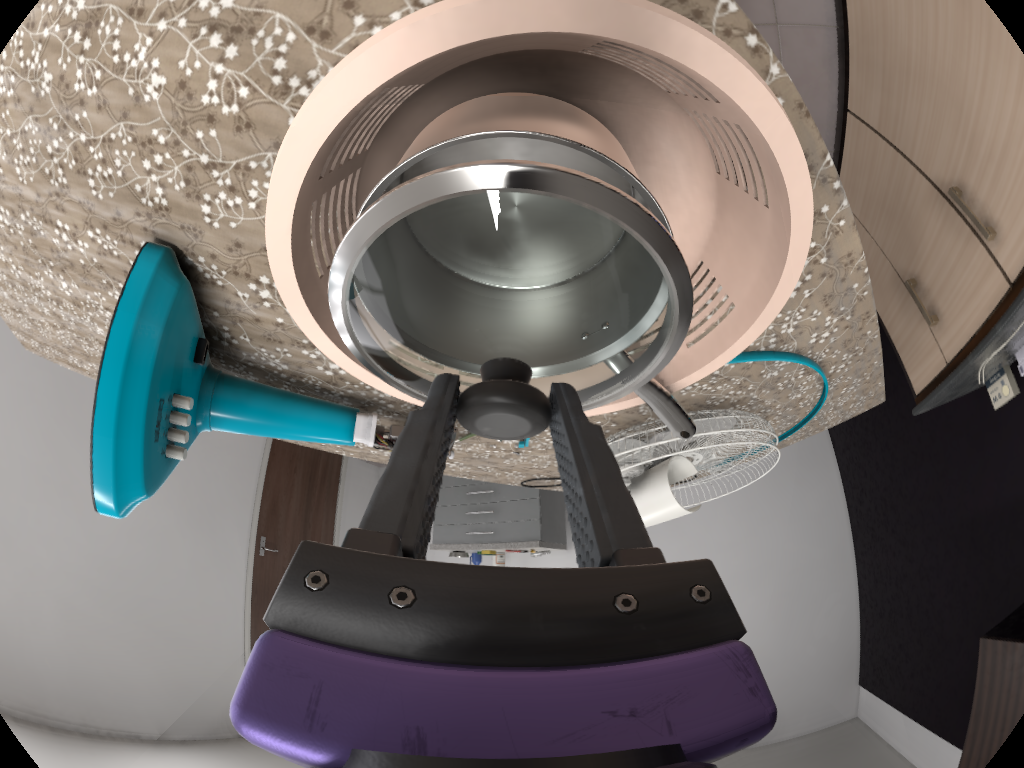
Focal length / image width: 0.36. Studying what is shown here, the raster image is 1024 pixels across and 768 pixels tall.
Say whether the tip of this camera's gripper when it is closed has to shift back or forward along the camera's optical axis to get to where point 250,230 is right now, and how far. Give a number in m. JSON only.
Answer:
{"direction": "forward", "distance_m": 0.076}

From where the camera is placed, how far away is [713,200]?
21.5 centimetres

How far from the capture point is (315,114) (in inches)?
3.96

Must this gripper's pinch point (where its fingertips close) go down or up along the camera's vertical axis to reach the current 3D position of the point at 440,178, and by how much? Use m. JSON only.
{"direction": "up", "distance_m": 0.072}

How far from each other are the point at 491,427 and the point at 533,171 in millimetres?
101

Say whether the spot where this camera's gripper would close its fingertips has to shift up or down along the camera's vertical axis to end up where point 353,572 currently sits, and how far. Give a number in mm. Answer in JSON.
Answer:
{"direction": "down", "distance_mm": 27}

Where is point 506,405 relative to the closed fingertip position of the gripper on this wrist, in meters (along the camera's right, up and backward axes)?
(0.001, -0.003, 0.029)

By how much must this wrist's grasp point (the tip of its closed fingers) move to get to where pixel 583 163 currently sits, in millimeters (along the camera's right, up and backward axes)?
(50, 148, -37)

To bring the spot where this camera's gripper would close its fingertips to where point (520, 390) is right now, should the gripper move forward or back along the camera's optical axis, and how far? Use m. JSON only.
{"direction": "back", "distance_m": 0.028}

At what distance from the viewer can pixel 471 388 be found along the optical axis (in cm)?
14.5

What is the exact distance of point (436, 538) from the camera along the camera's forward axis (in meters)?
2.352

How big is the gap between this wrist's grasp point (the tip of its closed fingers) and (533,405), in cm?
3.0

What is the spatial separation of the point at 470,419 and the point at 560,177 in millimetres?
98

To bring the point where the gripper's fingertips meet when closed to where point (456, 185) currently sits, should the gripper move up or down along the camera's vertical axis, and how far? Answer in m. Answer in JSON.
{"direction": "up", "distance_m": 0.070}

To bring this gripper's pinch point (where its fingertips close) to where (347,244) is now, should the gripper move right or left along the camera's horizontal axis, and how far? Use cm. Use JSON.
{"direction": "left", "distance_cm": 6.1}

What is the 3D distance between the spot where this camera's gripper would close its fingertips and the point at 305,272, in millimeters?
142

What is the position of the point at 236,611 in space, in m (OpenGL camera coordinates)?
(-1.947, -1.608, -1.719)

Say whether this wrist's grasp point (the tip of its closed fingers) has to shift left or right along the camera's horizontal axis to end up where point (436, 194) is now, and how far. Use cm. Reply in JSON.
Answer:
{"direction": "left", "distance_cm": 2.2}

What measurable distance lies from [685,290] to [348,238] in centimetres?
14.0

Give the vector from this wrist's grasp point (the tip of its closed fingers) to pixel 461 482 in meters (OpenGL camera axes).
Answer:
(-0.347, -0.679, -2.303)
